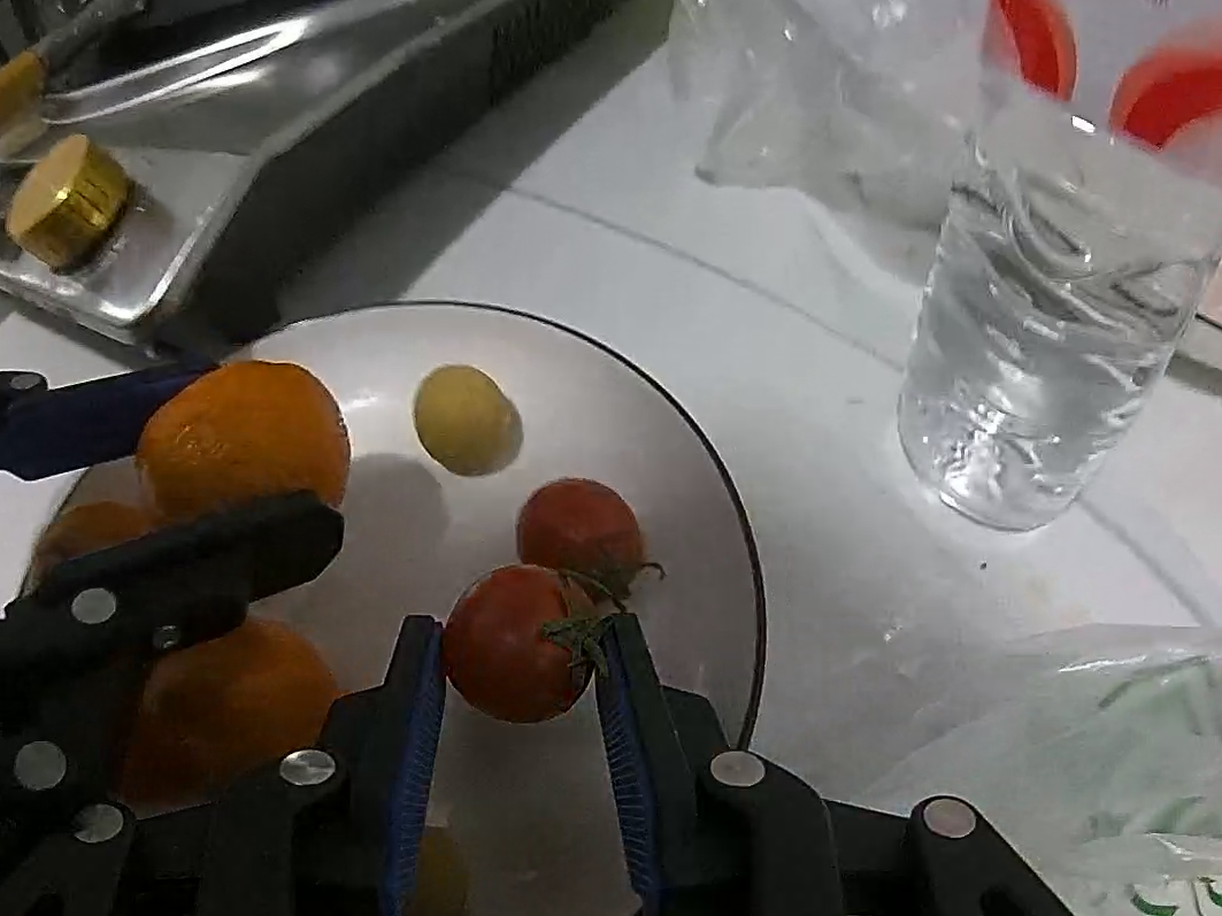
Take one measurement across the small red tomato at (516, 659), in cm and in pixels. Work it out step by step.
Real size ~ 2.6 cm
Edges: (515, 566), (517, 722)
Apparent size = sqrt((517 - 515)**2 + (722 - 566)**2) = 156 px
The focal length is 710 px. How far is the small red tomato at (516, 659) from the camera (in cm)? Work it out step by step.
Distance from the camera = focal length * real size / apparent size = 710 * 2.6 / 156 = 11.8 cm
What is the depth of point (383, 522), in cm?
17.8
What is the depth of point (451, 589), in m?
0.163
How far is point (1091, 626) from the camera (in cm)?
13.1
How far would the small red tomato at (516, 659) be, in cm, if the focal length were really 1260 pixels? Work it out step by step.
Distance from the camera = focal length * real size / apparent size = 1260 * 2.6 / 156 = 21.0 cm
